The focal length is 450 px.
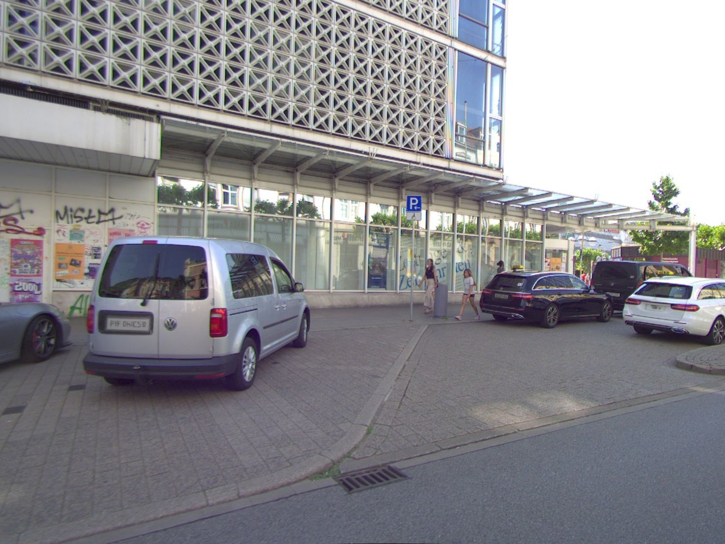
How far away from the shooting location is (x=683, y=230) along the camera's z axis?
933 inches

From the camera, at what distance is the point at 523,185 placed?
15790 millimetres

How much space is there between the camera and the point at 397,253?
1610cm

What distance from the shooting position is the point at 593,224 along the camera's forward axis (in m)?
21.6

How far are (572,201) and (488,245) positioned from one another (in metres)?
3.91

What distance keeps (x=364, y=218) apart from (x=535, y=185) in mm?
6385

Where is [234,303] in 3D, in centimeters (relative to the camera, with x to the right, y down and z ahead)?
(-147, 35, 527)

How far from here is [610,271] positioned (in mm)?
14507

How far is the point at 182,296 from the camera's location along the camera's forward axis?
16.3 feet

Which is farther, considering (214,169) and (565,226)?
(565,226)

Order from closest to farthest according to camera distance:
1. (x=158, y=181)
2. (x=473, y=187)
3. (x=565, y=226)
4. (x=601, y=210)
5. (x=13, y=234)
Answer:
(x=13, y=234) → (x=158, y=181) → (x=473, y=187) → (x=601, y=210) → (x=565, y=226)

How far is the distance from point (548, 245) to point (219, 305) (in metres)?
18.6

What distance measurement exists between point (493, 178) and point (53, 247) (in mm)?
12640

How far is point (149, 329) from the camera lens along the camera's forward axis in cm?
494

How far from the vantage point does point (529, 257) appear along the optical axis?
20.2m

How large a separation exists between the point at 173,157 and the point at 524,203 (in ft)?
45.2

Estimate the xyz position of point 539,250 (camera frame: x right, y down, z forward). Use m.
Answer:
(8.05, -0.97, 19.80)

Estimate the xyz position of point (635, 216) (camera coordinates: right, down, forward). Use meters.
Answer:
(13.79, -2.72, 21.69)

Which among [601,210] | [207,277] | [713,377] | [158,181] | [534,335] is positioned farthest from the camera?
[601,210]

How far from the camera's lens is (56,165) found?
1127 cm

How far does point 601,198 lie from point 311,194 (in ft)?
39.4

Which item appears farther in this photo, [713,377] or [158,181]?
[158,181]

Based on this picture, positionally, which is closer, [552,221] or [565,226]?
[552,221]
